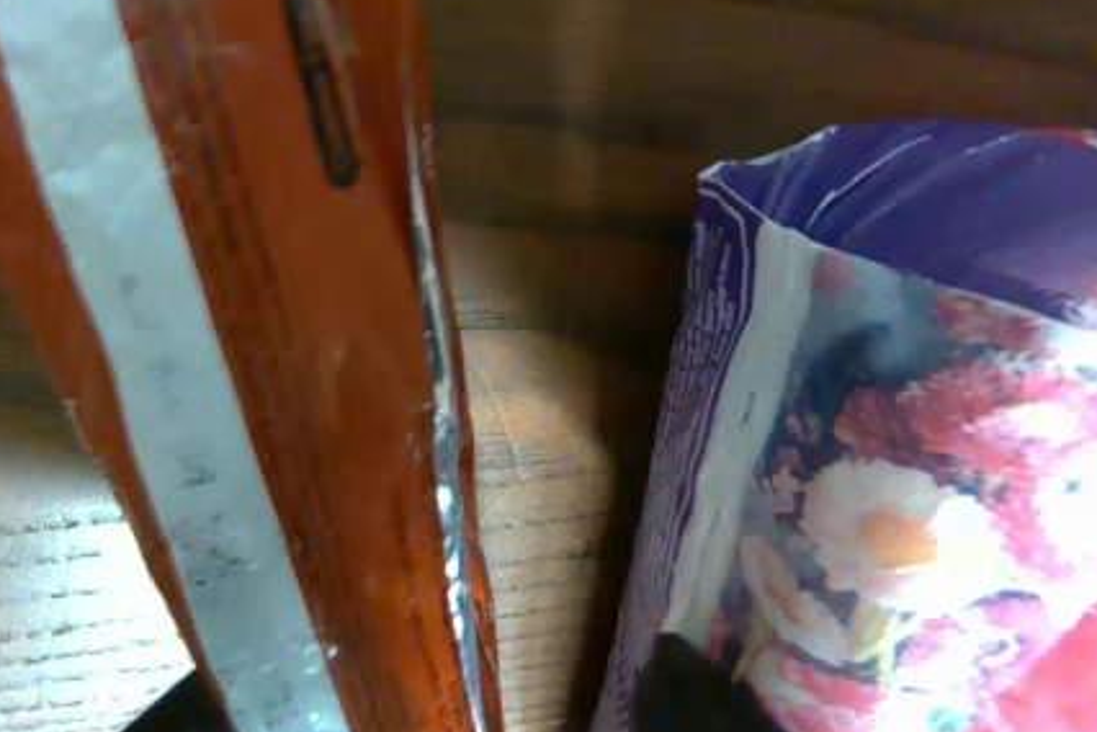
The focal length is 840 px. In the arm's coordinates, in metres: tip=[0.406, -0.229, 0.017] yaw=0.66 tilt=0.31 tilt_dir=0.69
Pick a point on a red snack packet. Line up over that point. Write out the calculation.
Red snack packet: pixel (153, 70)
Going straight down, the gripper lands at: (442, 680)
Offset right in the picture ≈ -0.022 m
Offset up in the picture ≈ 0.066 m
Picture right, in the arm's axes = (cos(yaw), sin(yaw)) = (cos(0.66), sin(0.66)) = (0.790, 0.613)
Picture up, in the arm's axes = (-sin(yaw), cos(yaw)) = (-0.613, 0.790)
Move = offset right * picture right + offset up * picture up = -0.022 * (0.790, 0.613) + 0.066 * (-0.613, 0.790) = (-0.058, 0.039) m
Goal = tip + move = (0.406, -0.229) + (-0.058, 0.039) = (0.348, -0.190) m
Length of the move = sqrt((-0.058)^2 + 0.039^2) = 0.070 m
Lined up before the move (within 0.02 m)? 0.070 >= 0.02, so no
